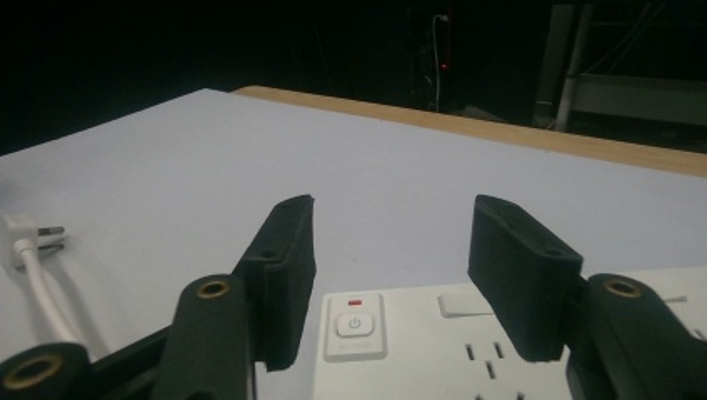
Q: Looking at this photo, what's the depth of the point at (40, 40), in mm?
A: I'd estimate 691 mm.
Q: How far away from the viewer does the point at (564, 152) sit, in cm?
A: Close to 38.1 cm.
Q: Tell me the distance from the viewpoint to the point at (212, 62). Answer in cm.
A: That's 104.4 cm.
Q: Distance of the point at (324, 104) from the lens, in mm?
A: I'd estimate 579 mm.
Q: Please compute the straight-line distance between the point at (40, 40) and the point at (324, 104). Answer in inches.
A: My estimate is 23.0 in.
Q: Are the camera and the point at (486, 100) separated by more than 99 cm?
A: yes
